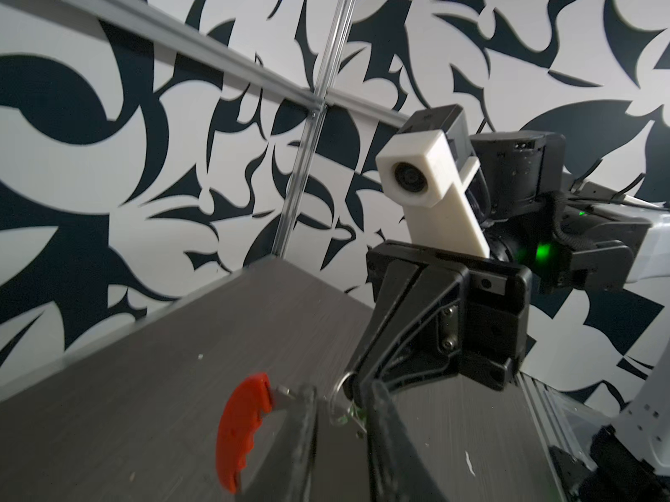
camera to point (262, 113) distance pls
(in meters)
0.581 m
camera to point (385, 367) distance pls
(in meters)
0.137 m
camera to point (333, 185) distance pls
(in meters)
0.781 m
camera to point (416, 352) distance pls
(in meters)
0.166 m
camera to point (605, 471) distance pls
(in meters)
0.413 m
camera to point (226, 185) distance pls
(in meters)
0.573 m
